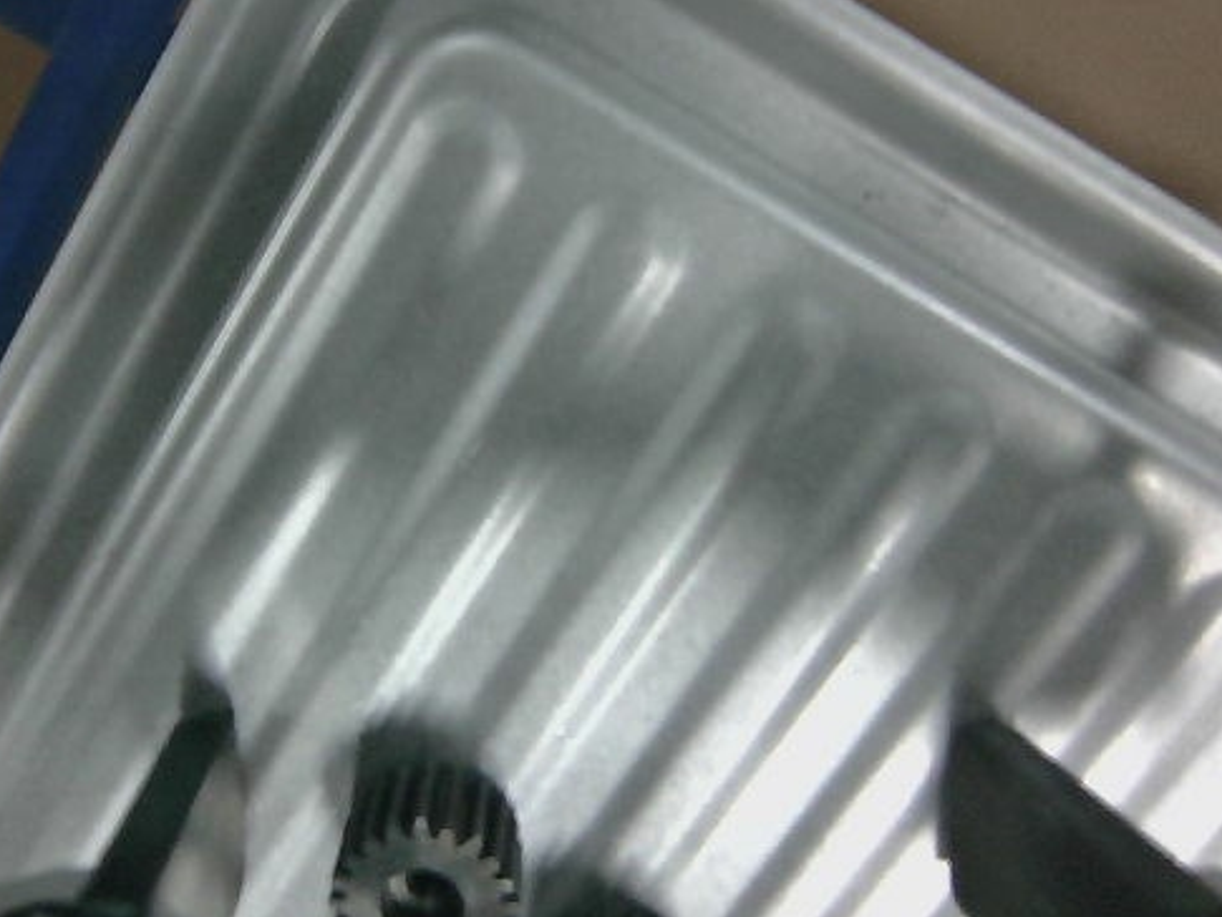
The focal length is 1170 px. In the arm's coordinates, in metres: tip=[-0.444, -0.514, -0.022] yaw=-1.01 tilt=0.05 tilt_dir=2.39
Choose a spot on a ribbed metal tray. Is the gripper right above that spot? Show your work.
Ribbed metal tray: at (573, 353)
Going straight down, the gripper lands at: (587, 739)
Offset right in the picture ≈ -0.001 m
Offset up in the picture ≈ 0.056 m
Picture right, in the arm's axes = (cos(yaw), sin(yaw)) = (cos(-1.01), sin(-1.01)) = (0.532, -0.847)
Picture up, in the arm's axes = (-sin(yaw), cos(yaw)) = (0.847, 0.532)
Move = offset right * picture right + offset up * picture up = -0.001 * (0.532, -0.847) + 0.056 * (0.847, 0.532) = (0.047, 0.031) m
New position = tip + move = (-0.444, -0.514) + (0.047, 0.031) = (-0.397, -0.483) m
Length of the move = sqrt(0.047^2 + 0.031^2) = 0.056 m
Lined up (within 0.02 m)? 0.056 >= 0.02, so no
